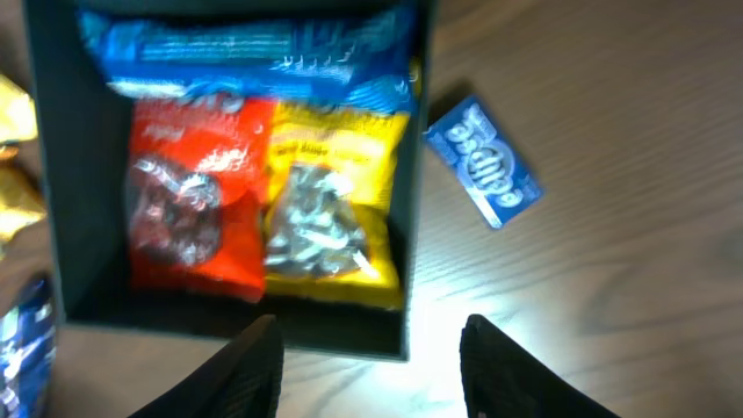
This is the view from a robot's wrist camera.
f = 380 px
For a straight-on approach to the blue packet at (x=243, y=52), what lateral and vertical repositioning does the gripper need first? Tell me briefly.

You'd go 6.6 cm to the left and 6.3 cm up.

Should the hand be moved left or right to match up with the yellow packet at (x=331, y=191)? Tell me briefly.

Pretty sure it's left.

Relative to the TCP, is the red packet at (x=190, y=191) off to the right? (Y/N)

N

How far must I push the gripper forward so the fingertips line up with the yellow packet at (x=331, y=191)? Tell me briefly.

Close to 13.9 cm.

